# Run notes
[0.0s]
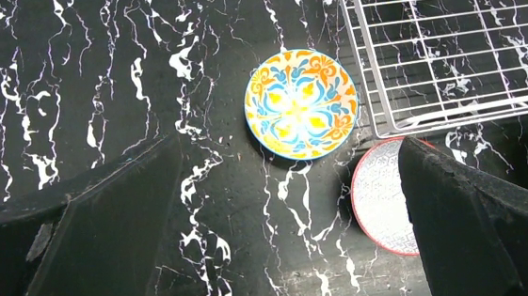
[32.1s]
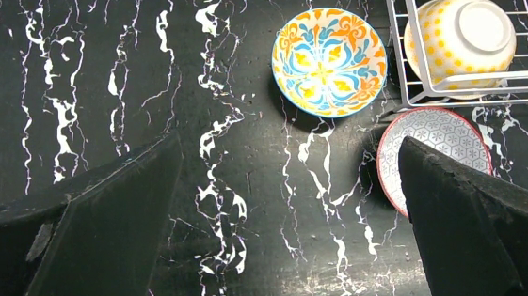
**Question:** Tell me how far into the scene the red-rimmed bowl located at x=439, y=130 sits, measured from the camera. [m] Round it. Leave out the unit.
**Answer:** 0.40

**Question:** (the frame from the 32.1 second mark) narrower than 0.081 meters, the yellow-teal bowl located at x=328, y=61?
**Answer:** no

